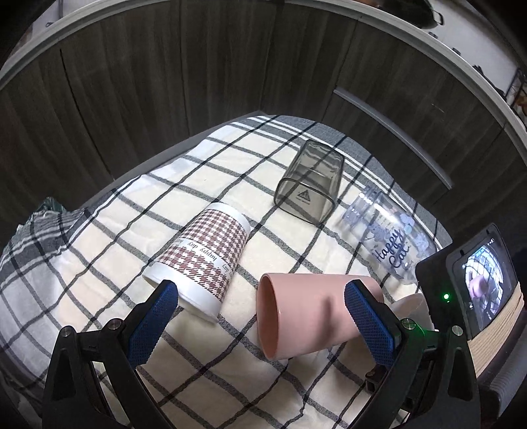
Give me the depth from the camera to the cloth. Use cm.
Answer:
20.0
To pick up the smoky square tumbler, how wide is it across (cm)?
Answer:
6.2
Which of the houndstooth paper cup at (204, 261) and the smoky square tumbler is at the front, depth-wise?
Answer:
houndstooth paper cup
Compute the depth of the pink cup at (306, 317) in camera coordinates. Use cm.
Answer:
12.7
